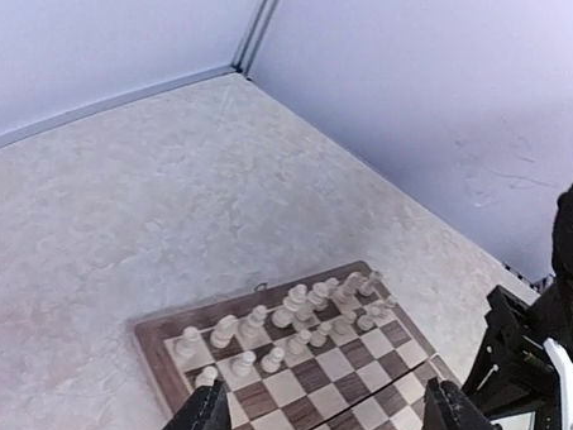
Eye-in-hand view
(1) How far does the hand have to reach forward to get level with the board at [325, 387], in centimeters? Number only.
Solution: 19.5
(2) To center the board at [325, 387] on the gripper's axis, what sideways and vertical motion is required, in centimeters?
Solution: right 0.5, down 24.5
